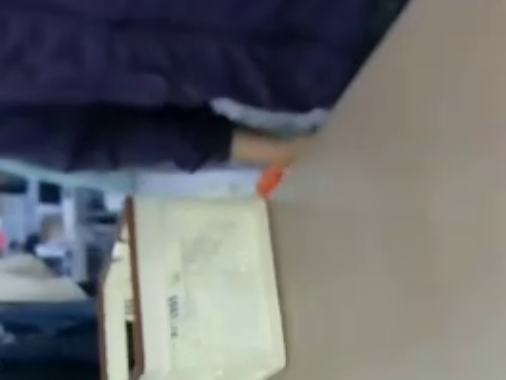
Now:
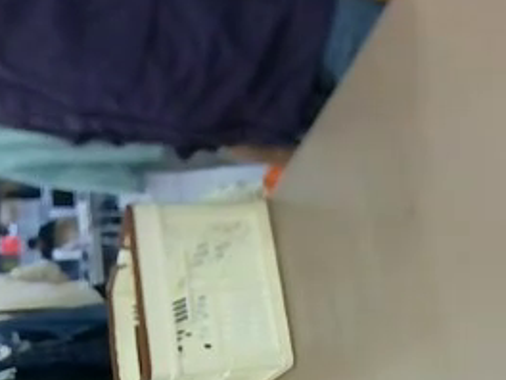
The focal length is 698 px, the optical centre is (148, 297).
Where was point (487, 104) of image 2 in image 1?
[502, 110]
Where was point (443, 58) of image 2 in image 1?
[459, 63]
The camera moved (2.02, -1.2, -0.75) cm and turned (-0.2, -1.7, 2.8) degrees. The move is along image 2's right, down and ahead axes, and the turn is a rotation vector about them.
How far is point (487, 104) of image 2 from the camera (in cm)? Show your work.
Match in image 1: (502, 110)
Lens distortion: too large to triangulate
Estimated depth ≈ 46.6 cm
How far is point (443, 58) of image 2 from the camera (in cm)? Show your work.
Match in image 1: (459, 63)
Lens distortion: too large to triangulate
Estimated depth ≈ 51.7 cm
